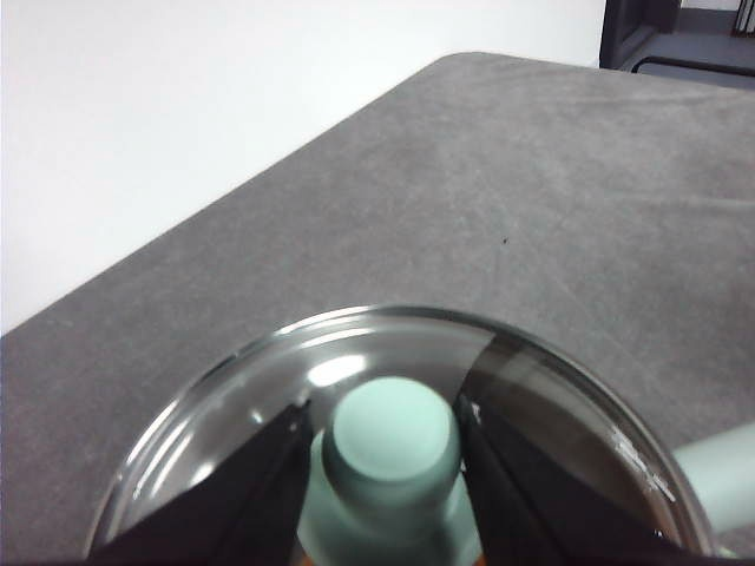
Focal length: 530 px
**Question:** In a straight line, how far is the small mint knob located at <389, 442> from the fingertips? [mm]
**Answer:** about 10 mm

